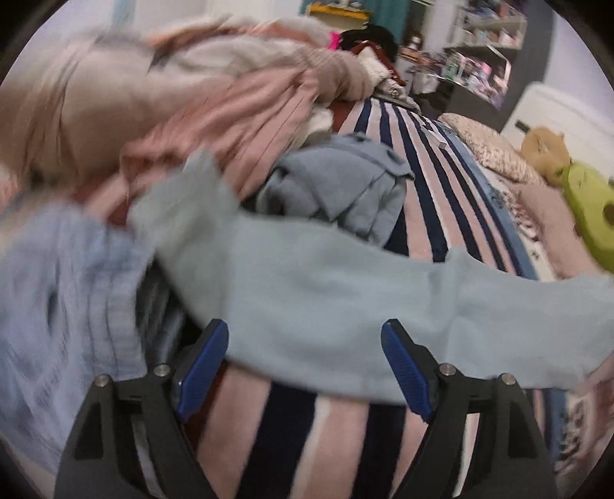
Is the separation between the spot at pixel <181, 294> and the camera under 29cm?

Yes

Which one is more in the foreground, the spot at pixel <368, 343> or the spot at pixel <274, 127>? Tell me briefly.

It's the spot at pixel <368, 343>.

Camera distance of the spot at pixel <269, 177> in centimeters? Tell me briefly.

It's about 20cm away.

What is the distance between the camera and the spot at pixel <310, 213> in centimeters? Tell me briefly.

Around 20cm.

Would you say the spot at pixel <285, 356> sits under 30cm away from the camera?

Yes

What is the true 3D distance from the spot at pixel <285, 356> to the spot at pixel <284, 372> in centimeters? Tell me briefly.

About 1cm, straight-line.

Compute the depth of the spot at pixel <284, 372> in camera coordinates. [centimeters] Tell me briefly.

Its depth is about 15cm.

